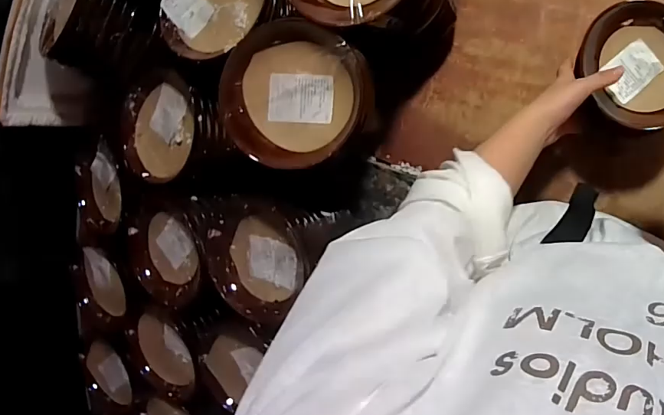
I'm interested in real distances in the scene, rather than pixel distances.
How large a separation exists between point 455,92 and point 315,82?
0.743 feet

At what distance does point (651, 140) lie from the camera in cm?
49.1

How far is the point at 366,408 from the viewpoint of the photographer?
0.662 ft

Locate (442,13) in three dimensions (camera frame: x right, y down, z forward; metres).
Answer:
(0.120, -0.224, 0.502)

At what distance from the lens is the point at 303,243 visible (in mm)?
504

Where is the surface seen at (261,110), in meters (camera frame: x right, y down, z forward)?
(-0.077, -0.098, 0.486)

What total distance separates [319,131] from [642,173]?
40.3cm

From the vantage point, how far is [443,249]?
13.12 inches

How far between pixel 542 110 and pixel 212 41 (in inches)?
15.02

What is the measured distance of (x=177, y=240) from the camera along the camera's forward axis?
613mm

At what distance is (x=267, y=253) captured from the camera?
1.775 feet

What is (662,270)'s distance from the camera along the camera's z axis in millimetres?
263

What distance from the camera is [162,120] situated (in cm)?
59.4

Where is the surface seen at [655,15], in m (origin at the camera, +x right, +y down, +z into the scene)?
(0.313, -0.193, 0.358)

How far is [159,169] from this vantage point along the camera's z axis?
1.914 ft

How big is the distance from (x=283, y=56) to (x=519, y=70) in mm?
319
